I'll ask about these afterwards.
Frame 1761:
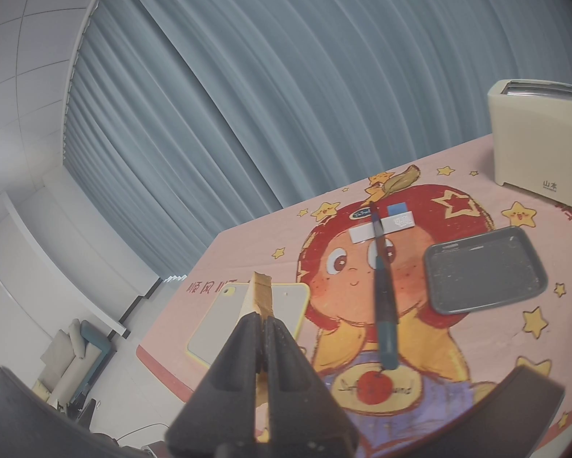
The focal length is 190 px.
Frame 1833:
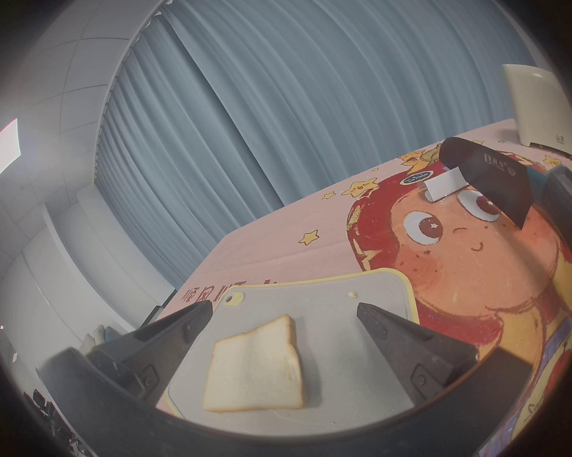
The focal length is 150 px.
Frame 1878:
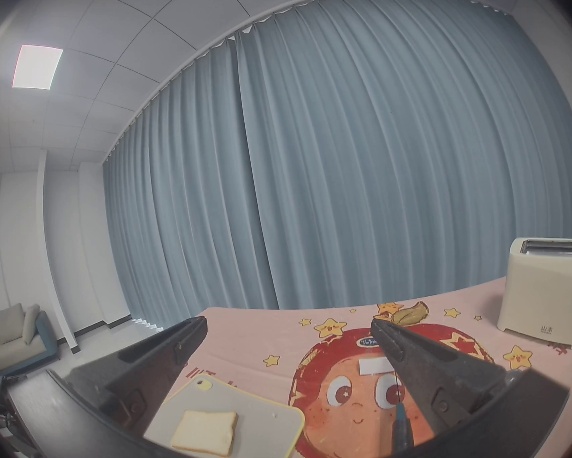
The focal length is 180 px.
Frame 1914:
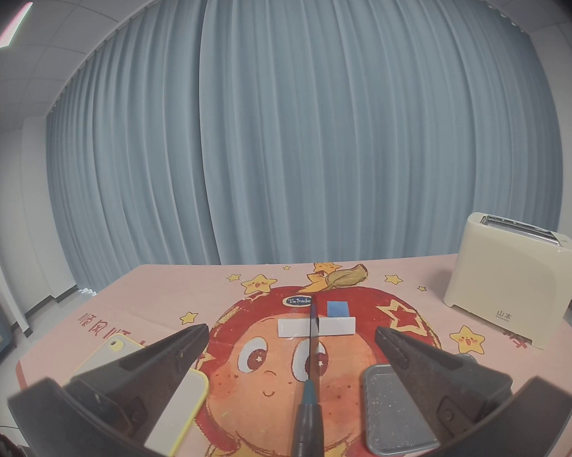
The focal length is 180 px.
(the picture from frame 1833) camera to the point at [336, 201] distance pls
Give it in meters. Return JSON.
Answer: {"answer_m": 0.311}
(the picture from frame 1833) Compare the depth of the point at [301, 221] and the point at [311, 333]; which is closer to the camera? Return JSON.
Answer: {"answer": "point at [311, 333]"}
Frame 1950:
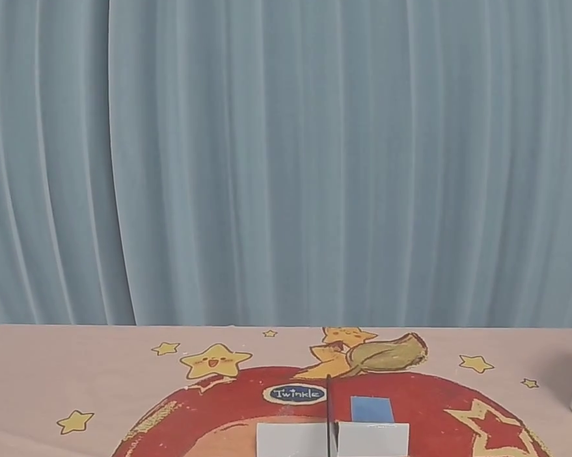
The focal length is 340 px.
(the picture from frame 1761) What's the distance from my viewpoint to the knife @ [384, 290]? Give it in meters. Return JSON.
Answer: {"answer_m": 0.189}
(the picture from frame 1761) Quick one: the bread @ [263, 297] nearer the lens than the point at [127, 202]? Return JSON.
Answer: {"answer": true}
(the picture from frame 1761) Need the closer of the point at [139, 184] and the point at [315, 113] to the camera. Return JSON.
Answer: {"answer": "point at [315, 113]"}
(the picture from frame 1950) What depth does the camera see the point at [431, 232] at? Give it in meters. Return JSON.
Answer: {"answer_m": 0.911}
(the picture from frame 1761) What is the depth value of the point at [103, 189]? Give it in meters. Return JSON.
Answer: {"answer_m": 1.792}
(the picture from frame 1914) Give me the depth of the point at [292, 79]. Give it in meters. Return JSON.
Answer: {"answer_m": 0.760}
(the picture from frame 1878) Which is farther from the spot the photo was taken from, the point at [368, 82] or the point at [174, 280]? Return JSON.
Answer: {"answer": "point at [174, 280]"}
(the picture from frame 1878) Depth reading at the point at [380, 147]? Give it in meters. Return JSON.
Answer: {"answer_m": 0.822}
